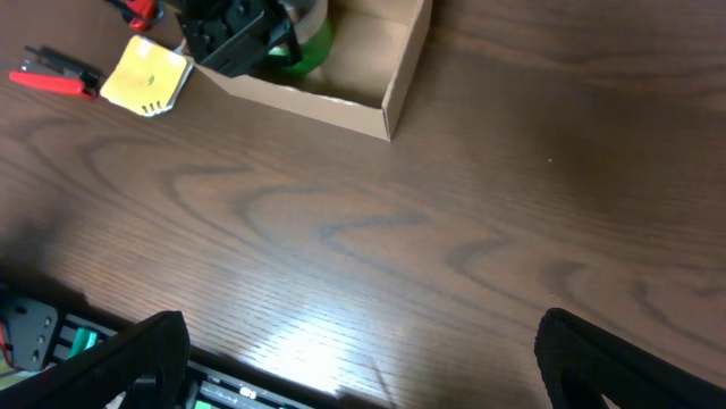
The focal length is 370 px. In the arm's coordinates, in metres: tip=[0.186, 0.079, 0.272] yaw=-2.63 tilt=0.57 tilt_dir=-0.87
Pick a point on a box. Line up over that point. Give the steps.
Box: pixel (366, 24)
Where the gripper would land: (394, 273)
Error right in the image ≈ -0.029 m
Error up in the image ≈ 0.270 m
Image right, in the arm's axes = (cos(yaw), sin(yaw)) = (cos(-2.63), sin(-2.63)) = (-0.872, -0.490)
Image up, in the arm's axes = (-sin(yaw), cos(yaw)) = (0.490, -0.872)
Move = error right × image right + error up × image up = -0.029 × (-0.872, -0.490) + 0.270 × (0.490, -0.872) = (0.158, -0.221) m
Target = tip + move = (0.186, 0.079) + (0.158, -0.221) = (0.344, -0.142) m
Distance to move = √(0.158² + (-0.221)²) = 0.272 m
Lined up before moving (within 0.02 m)? 0.272 ≥ 0.02, so no
